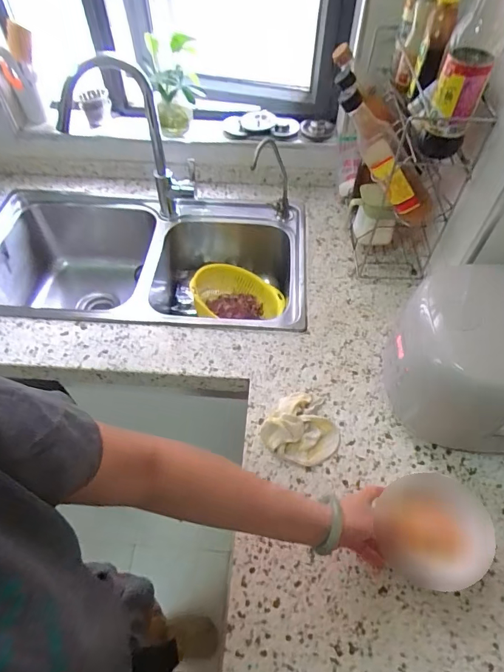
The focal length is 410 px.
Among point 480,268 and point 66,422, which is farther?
point 480,268

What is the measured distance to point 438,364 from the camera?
0.576 m

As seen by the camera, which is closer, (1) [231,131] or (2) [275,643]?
(2) [275,643]

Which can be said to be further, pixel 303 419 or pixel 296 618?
pixel 303 419

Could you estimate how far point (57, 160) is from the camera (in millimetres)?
1055

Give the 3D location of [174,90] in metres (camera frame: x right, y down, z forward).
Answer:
(-0.175, -0.555, 0.929)

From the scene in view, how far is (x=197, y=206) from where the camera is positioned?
1008mm

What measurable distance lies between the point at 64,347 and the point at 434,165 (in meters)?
0.712

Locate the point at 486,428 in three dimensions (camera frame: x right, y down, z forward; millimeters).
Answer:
(327, 129, 574)

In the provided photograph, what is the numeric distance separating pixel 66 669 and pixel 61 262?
3.459ft

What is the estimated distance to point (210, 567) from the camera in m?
1.260

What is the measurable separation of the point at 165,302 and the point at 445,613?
0.825m

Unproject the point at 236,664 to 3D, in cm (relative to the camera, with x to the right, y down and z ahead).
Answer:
(-1.9, 40.0, 50.0)

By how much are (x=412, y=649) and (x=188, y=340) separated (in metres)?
0.565

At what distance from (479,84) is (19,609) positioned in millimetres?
718

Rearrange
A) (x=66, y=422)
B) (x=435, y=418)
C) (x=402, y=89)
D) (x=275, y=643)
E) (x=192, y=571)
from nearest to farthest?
(x=66, y=422), (x=275, y=643), (x=435, y=418), (x=402, y=89), (x=192, y=571)

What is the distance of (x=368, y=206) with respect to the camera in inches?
31.90

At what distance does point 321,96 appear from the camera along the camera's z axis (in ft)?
3.235

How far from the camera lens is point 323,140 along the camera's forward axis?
0.990 metres

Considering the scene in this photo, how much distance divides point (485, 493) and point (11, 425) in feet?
2.121

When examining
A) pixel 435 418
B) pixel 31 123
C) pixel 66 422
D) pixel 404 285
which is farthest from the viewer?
pixel 31 123

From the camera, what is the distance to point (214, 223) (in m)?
0.999

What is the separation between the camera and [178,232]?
1.041 metres
